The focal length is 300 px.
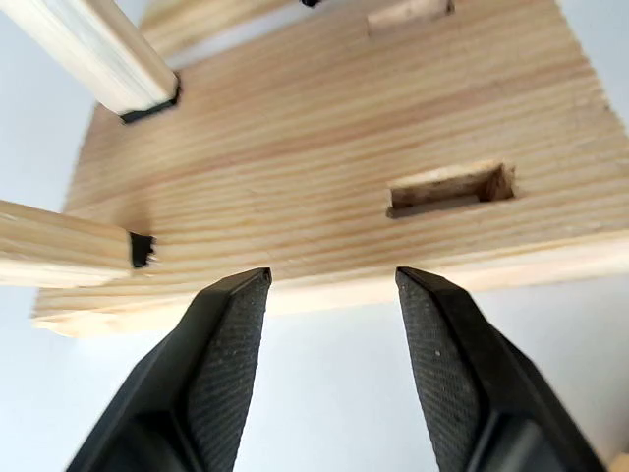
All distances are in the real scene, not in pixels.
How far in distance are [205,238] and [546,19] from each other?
6.15 inches

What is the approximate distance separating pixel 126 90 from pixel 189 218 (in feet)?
0.270

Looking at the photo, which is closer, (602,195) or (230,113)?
(602,195)

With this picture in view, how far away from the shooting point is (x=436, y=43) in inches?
4.77

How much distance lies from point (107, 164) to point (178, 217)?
0.062 m

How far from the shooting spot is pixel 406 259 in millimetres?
96

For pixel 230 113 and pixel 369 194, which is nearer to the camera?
pixel 369 194

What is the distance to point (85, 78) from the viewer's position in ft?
0.471

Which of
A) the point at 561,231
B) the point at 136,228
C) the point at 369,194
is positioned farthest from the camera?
the point at 136,228

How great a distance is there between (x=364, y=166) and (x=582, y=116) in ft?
0.233

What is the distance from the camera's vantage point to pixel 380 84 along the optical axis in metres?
0.123

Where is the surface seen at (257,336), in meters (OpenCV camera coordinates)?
(-0.020, 0.025, 0.090)

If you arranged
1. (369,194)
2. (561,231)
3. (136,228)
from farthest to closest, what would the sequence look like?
(136,228) → (369,194) → (561,231)

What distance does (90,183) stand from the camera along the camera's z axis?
0.154m

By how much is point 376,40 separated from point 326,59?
23 mm

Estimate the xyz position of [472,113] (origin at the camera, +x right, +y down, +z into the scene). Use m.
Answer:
(0.053, -0.051, 0.107)

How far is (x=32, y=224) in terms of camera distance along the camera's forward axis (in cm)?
9.2

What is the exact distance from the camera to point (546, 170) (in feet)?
0.305

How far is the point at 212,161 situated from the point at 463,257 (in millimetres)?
112

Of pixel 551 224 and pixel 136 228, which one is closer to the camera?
pixel 551 224

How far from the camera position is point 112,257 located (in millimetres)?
115

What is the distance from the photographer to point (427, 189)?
10.9 centimetres

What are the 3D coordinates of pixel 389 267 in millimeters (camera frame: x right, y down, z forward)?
(22, 4, 98)
